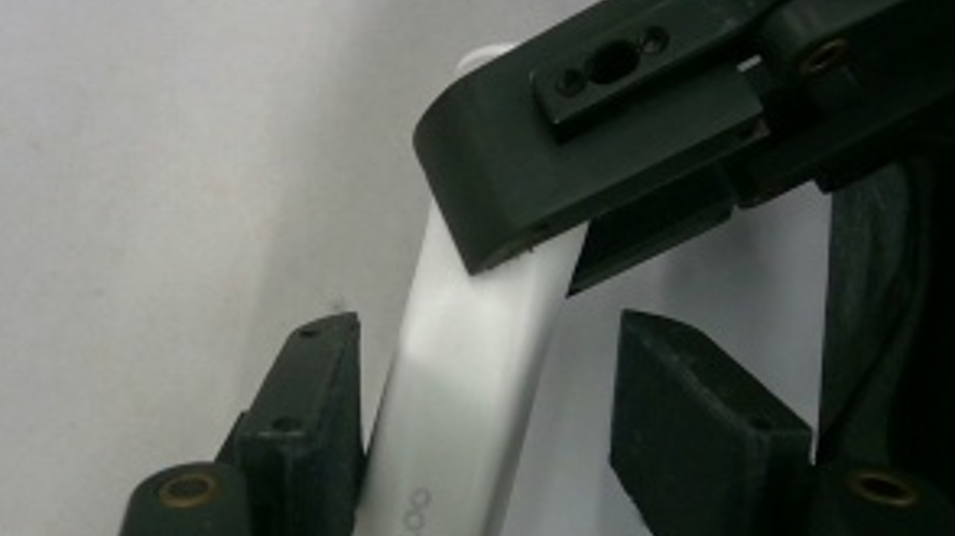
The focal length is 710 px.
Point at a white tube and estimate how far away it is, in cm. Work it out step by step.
Pixel: (475, 319)
Endpoints: (376, 427), (514, 465)
Size in pixels = √((514 − 376)² + (465 − 427)²) = 143 px
Actual size ≈ 2.0 cm
Depth = focal length × actual size / size in pixels = 710 × 2.0 / 143 = 9.9 cm
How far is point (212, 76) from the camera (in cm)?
16.5
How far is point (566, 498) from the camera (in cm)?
15.2
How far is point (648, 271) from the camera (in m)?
0.166
